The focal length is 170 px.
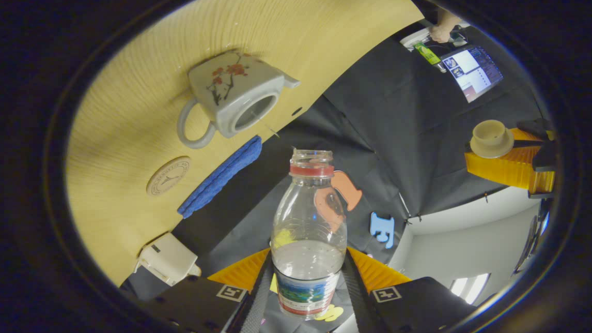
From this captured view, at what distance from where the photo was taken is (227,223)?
23.66 inches

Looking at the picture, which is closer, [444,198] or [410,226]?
[444,198]

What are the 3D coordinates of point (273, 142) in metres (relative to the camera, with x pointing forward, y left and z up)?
(0.787, 0.111, 0.131)

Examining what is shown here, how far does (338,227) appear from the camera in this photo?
106mm

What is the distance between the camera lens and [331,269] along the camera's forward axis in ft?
0.320

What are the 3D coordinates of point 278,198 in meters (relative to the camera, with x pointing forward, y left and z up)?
(0.705, 0.078, -0.157)

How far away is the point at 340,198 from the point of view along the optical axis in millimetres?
916

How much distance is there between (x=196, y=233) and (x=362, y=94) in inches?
45.99

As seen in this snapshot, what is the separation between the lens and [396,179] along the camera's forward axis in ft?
3.927

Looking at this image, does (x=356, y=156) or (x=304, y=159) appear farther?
(x=356, y=156)

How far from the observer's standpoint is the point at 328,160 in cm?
11.1

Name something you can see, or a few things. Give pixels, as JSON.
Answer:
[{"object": "single teapot lid", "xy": [491, 138]}, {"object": "table", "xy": [134, 116]}]

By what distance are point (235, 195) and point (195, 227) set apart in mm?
235

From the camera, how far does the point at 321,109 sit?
97.5cm

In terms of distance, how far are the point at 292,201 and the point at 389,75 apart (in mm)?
1019

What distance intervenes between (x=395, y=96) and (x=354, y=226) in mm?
955

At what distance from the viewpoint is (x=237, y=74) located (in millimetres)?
78

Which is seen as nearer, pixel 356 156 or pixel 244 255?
pixel 244 255
